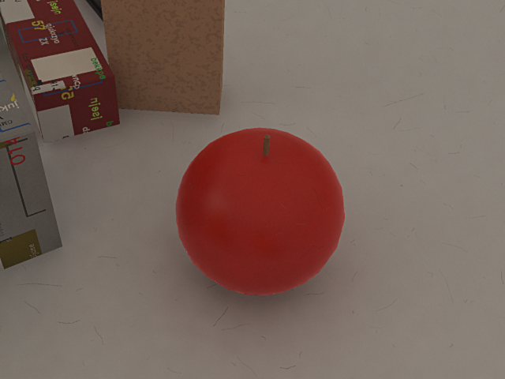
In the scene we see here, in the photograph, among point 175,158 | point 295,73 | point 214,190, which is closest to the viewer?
point 214,190

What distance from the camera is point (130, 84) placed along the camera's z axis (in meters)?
0.39

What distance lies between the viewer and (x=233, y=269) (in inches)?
10.95

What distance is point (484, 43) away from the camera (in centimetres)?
48.2

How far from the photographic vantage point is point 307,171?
0.919 feet

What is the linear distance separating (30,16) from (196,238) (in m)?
0.21

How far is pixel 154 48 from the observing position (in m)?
0.37

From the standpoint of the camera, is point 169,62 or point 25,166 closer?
point 25,166

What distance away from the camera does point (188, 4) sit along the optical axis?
0.35 m

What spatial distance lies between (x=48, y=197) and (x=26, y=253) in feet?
0.12

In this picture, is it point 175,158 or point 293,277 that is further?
point 175,158

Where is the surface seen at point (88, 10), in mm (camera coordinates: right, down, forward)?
(-120, -131, 481)

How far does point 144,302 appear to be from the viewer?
1.021 ft

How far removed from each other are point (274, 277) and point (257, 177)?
4.4 cm

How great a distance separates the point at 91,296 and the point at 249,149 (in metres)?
0.10

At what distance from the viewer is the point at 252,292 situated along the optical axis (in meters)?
0.29

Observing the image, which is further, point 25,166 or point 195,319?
point 195,319

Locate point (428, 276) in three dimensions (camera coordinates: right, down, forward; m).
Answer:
(0.089, 0.044, 0.331)

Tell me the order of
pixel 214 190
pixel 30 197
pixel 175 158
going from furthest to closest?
pixel 175 158, pixel 30 197, pixel 214 190

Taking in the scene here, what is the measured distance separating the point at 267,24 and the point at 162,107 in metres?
0.12

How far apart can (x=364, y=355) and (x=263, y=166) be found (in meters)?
0.10

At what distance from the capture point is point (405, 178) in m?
0.38

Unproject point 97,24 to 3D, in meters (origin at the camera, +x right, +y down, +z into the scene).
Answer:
(-0.111, -0.118, 0.469)
